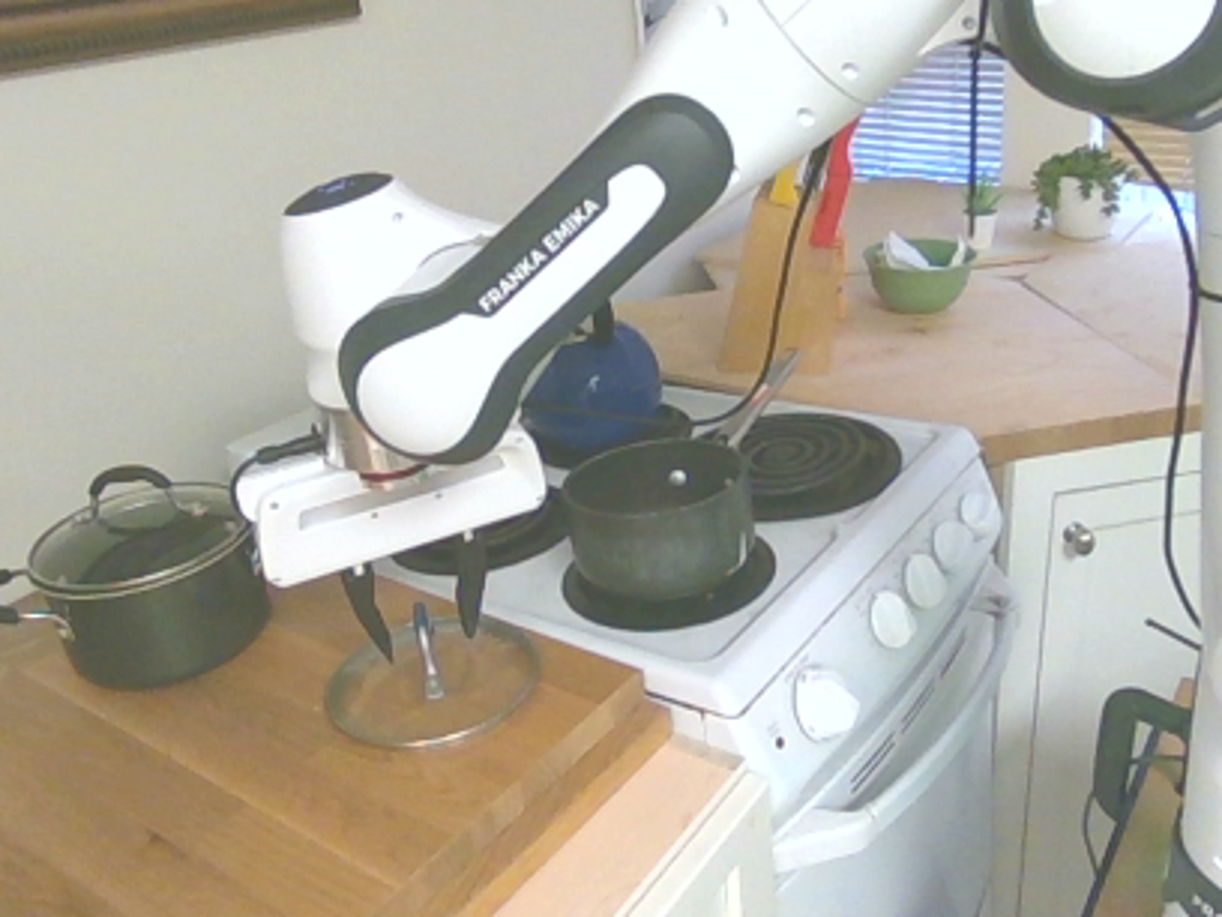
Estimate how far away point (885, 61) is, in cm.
57.6
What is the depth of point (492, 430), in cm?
64.4
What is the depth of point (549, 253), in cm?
59.4
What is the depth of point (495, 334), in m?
0.61
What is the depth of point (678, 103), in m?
0.57
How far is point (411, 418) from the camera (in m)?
0.63
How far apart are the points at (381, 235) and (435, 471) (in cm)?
18.0
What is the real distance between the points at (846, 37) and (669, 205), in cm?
11.3
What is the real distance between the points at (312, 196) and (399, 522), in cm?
22.7
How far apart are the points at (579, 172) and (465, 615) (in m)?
0.41
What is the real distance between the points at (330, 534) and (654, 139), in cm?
37.6
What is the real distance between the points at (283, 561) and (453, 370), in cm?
25.0
